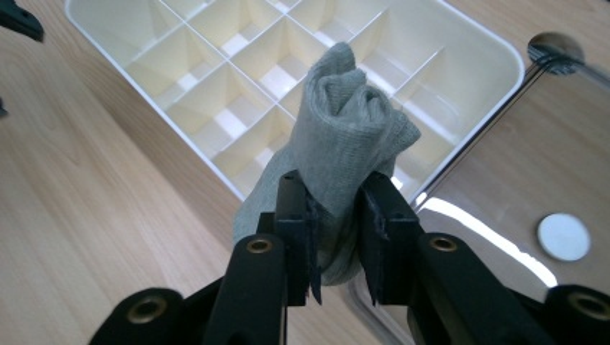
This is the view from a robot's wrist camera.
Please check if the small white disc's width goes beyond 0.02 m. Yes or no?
yes
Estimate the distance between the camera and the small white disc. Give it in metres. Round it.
Roughly 0.24 m.
